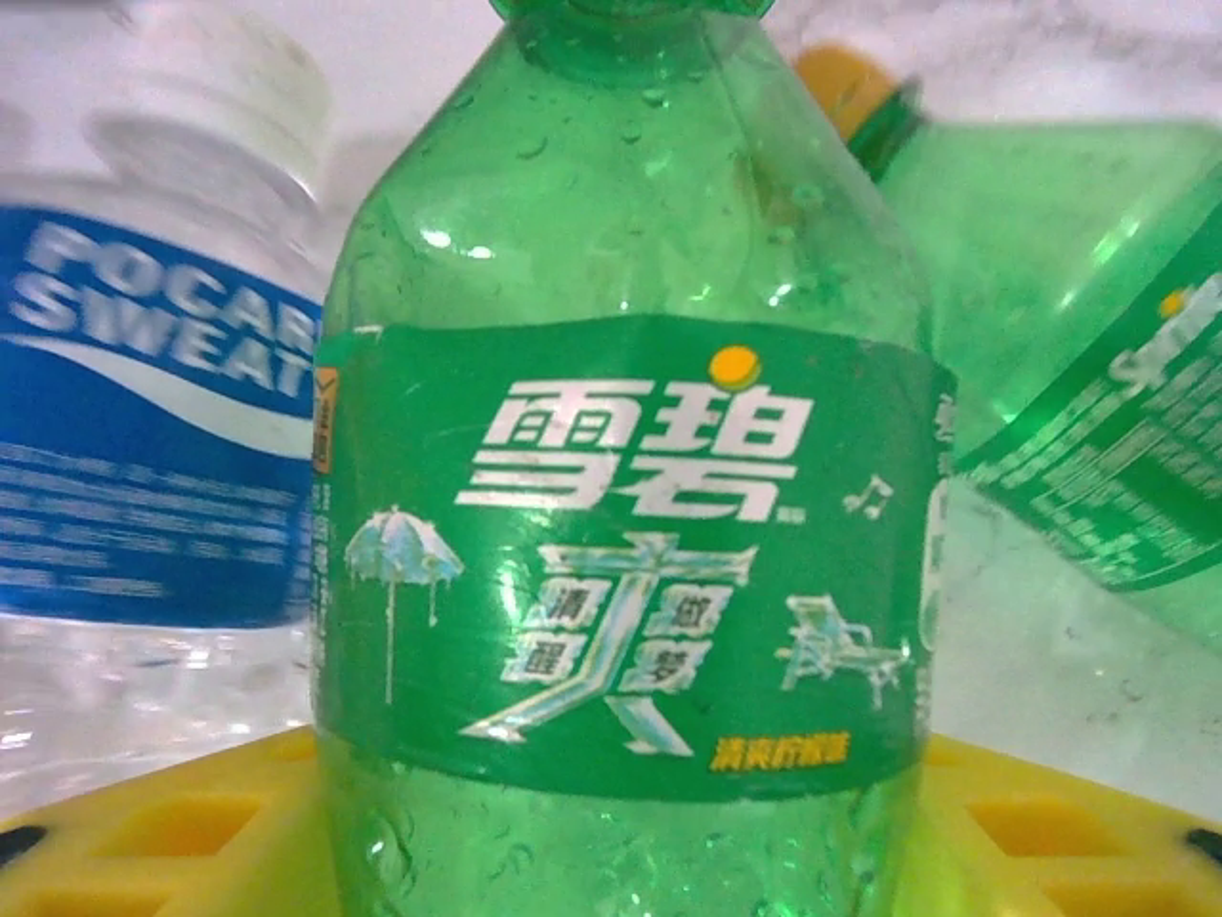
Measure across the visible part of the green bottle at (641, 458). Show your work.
Physical size ~ 5.6 cm
Edge pixels: (316, 458), (949, 458)
Size in pixels = 949 - 316 = 633 px
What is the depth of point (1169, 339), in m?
0.090
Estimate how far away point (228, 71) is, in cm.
10.8
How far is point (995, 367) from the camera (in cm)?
10.3
